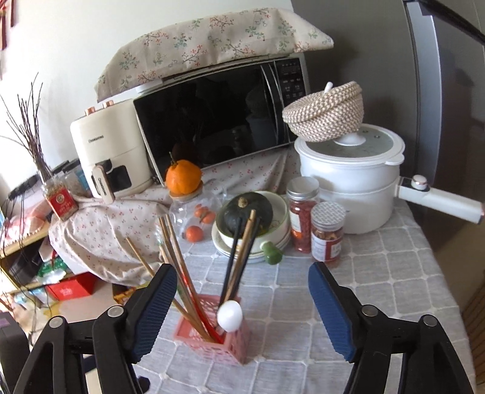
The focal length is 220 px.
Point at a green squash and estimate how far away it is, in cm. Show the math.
Position in the image: (239, 207)
Endpoints: (222, 214), (272, 213)
Size in pixels = sqrt((272 - 222)^2 + (214 - 213)^2) = 50 px
Real size: about 10.2 cm
Depth = focal length * real size / size in pixels = 220 * 10.2 / 50 = 44.9 cm
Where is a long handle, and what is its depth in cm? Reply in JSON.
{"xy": [426, 197], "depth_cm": 32.3}
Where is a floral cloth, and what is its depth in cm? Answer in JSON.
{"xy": [199, 43], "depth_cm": 40.6}
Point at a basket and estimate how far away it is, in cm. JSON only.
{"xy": [320, 116], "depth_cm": 36.7}
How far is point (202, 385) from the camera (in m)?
0.25
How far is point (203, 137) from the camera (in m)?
0.56
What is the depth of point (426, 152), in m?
0.40
